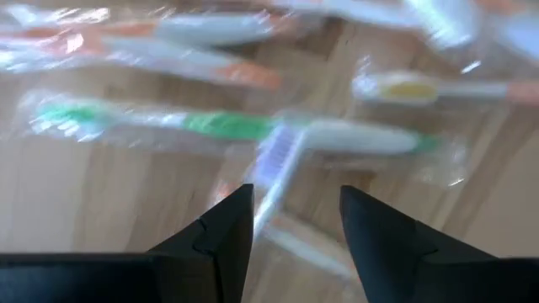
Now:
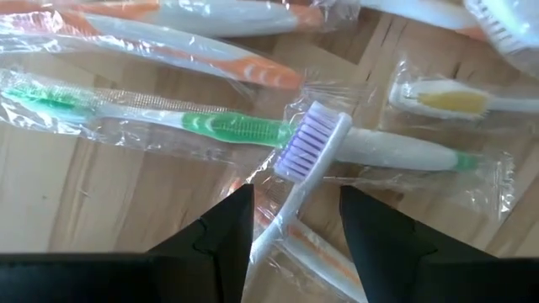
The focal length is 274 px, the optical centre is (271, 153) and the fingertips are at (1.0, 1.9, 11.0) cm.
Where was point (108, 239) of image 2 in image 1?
[124, 227]
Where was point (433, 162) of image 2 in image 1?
[395, 146]
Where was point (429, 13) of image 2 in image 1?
[383, 18]
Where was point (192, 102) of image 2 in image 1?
[190, 105]
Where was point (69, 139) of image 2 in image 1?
[86, 145]
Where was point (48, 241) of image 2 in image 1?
[73, 233]
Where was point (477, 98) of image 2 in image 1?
[427, 87]
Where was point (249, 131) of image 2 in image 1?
[241, 128]
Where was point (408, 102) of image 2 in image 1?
[373, 92]
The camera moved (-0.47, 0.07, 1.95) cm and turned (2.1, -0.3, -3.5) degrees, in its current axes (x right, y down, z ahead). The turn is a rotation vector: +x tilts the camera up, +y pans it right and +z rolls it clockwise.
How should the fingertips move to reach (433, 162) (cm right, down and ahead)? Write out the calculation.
In image 1: (395, 146)
Lens distortion: small
With the camera's turn undone = (395, 146) rotated by (-2.1, 0.3, 3.5) degrees = (397, 164)
Shift in x = 397 - 433 = -36 px
Pixels from centre = 397 - 271 = 126 px
Depth = (focal length · move right - pixels from centre · move ahead) / shift = (274 · (-0.47) - 126 · 1.95) / (-36) = (-128.78 - 245.7) / (-36) = -374.48 / (-36) = 10.4 cm
Right of the camera = (x - centre x) · depth / focal length = (433 - 271) · 10.4 / 274 = 6.1 cm
Down from the camera = (y - centre y) · depth / focal length = (162 - 153) · 10.4 / 274 = 0.3 cm
Offset = (right, down, depth) - fingertips = (6.1, 0.3, 10.4) - (1.0, 1.9, 11.0) = (5.1, -1.6, -0.6) cm
Between the fingers? no
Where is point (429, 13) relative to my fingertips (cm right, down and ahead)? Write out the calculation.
In image 1: (383, 18)
Lens distortion: small
With the camera's turn undone = (383, 18) rotated by (-2.1, 0.3, 3.5) degrees = (390, 37)
Shift in x = 390 - 429 = -39 px
Pixels from centre = 390 - 271 = 119 px
Depth = (focal length · move right - pixels from centre · move ahead) / shift = (274 · (-0.47) - 119 · 1.95) / (-39) = (-128.78 - 232.05) / (-39) = -360.83 / (-39) = 9.3 cm
Right of the camera = (x - centre x) · depth / focal length = (429 - 271) · 9.3 / 274 = 5.4 cm
Down from the camera = (y - centre y) · depth / focal length = (13 - 153) · 9.3 / 274 = -4.8 cm
Offset = (right, down, depth) - fingertips = (5.4, -4.8, 9.3) - (1.0, 1.9, 11.0) = (4.4, -6.7, -1.7) cm
Between the fingers? no
